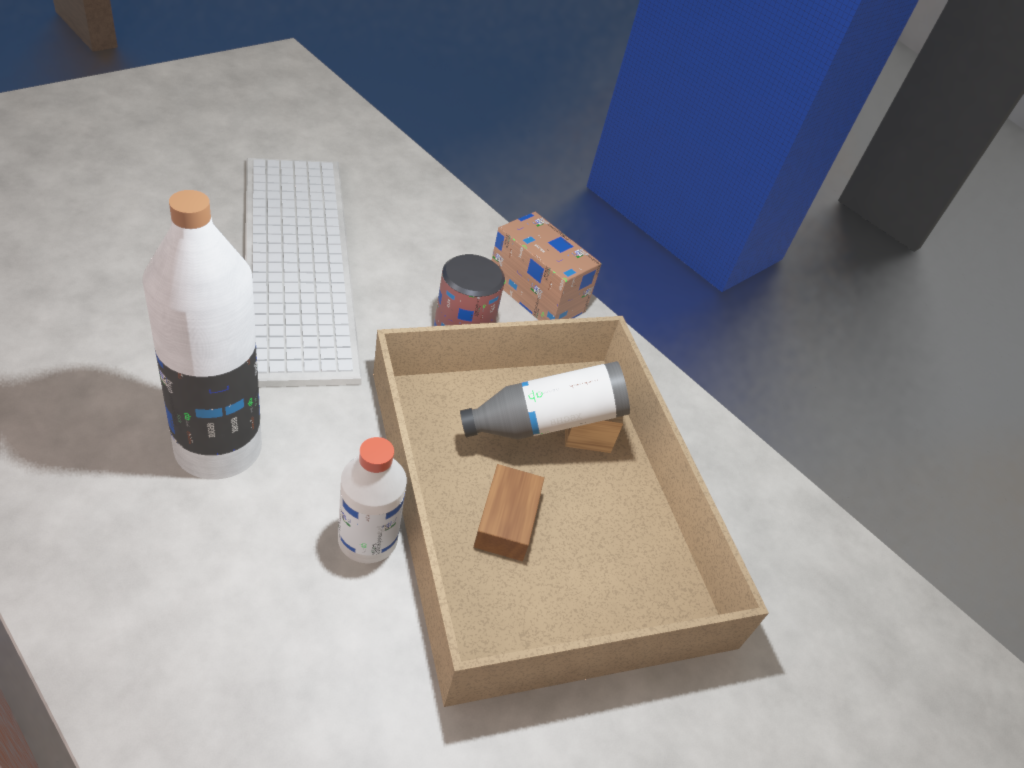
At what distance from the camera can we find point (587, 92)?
9.416 feet

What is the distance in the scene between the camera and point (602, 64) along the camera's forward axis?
303.2cm

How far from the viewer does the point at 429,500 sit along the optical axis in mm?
885

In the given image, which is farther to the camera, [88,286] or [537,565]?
[88,286]

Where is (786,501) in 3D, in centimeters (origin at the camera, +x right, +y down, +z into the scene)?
(31.7, 13.6, 97.6)

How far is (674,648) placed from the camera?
2.580 ft

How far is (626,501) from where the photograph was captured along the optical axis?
3.054 feet

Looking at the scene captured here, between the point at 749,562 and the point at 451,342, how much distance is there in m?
0.41

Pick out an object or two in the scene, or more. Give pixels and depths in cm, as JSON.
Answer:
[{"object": "keyboard", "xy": [300, 274], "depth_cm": 106.3}, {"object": "bottle", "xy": [205, 342], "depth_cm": 71.9}]

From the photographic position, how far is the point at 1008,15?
2.13 meters

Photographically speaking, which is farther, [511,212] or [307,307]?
[511,212]

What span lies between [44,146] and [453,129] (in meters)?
1.53

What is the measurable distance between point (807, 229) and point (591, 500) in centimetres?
189.5

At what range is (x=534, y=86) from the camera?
2832 millimetres

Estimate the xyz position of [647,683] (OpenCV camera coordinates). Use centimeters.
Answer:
(12.7, 28.2, 79.4)

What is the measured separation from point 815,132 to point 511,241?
3.935 feet

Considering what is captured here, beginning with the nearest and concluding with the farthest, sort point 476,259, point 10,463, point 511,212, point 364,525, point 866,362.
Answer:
point 364,525, point 10,463, point 476,259, point 866,362, point 511,212

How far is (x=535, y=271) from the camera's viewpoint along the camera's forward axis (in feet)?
3.52
